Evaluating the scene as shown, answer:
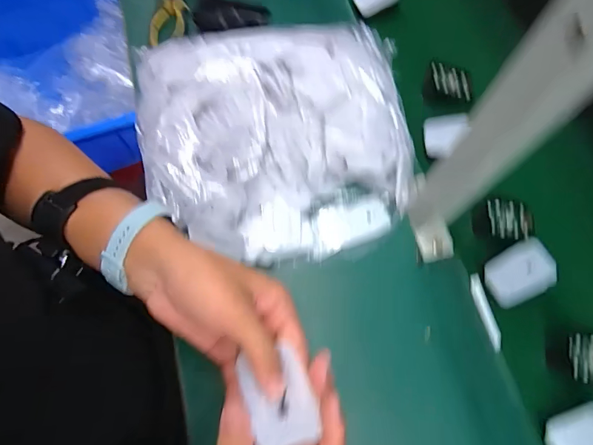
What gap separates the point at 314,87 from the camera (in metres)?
0.474

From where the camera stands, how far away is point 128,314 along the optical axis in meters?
0.435

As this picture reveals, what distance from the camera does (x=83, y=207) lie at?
0.316m

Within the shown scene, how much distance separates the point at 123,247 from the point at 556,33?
31.4 centimetres

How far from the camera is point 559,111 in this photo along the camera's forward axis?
0.277m

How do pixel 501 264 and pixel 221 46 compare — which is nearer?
pixel 501 264

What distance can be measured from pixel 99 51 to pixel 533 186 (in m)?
0.839

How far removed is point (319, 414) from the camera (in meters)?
0.248

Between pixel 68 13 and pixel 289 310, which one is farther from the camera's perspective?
pixel 68 13

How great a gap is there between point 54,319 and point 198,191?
7.79 inches

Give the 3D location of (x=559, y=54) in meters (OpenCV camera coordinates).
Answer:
(0.157, -0.100, 0.236)

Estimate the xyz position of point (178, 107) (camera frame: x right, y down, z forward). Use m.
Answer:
(-0.142, -0.139, 0.477)

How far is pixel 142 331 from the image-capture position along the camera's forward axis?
431 mm

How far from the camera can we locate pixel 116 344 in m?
0.421

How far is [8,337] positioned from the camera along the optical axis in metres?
0.388

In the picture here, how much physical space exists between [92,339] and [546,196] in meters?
0.737

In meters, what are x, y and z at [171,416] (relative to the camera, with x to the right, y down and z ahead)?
(-0.123, 0.191, 0.389)

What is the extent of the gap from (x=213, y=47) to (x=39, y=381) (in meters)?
0.420

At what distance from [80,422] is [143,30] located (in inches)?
27.02

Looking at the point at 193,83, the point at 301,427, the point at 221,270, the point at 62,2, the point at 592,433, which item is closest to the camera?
the point at 301,427

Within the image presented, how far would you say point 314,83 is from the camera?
18.73 inches

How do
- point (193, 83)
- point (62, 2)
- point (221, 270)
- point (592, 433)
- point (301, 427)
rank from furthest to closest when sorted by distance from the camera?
point (62, 2)
point (193, 83)
point (592, 433)
point (221, 270)
point (301, 427)

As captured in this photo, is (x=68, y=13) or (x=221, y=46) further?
(x=68, y=13)
